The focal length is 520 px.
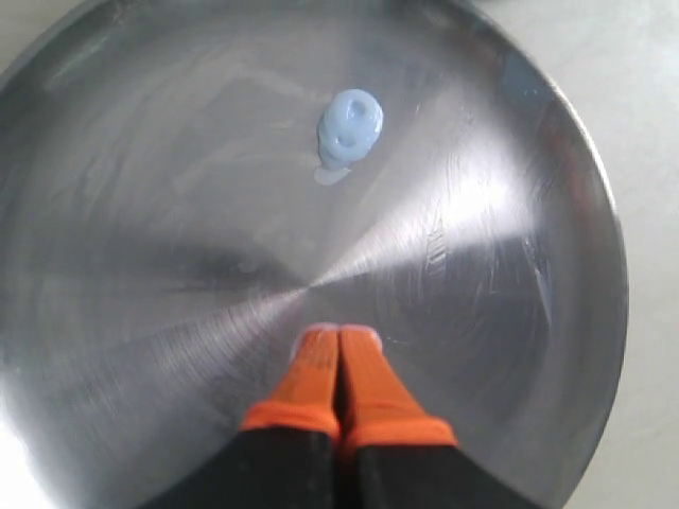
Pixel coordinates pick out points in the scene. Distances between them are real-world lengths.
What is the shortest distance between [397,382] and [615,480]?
0.19 meters

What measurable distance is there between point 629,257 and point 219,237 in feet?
0.59

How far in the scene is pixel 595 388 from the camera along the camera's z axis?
0.22 meters

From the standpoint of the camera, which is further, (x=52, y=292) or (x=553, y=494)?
(x=553, y=494)

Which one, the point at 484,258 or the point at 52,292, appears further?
the point at 484,258

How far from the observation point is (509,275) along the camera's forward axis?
22.5 cm

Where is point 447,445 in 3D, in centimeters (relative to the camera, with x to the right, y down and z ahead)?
(1.6, 3.1, 7.5)

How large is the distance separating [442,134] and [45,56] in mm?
155

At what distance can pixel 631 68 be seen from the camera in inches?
9.61

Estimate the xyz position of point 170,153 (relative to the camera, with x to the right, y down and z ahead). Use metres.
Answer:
(-0.065, -0.030, 0.203)

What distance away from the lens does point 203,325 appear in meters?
0.20

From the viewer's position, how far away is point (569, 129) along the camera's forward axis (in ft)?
0.73

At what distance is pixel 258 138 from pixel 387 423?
0.496 feet

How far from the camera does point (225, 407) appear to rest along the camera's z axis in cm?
20.1

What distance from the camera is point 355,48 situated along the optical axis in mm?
218

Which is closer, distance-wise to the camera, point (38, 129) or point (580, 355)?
point (38, 129)

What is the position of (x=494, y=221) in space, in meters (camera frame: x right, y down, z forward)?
(0.068, -0.004, 0.225)

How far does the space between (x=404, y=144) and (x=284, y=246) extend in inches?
2.61

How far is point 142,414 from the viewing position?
0.20 m

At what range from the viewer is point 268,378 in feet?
0.67

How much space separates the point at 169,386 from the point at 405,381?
0.09 m
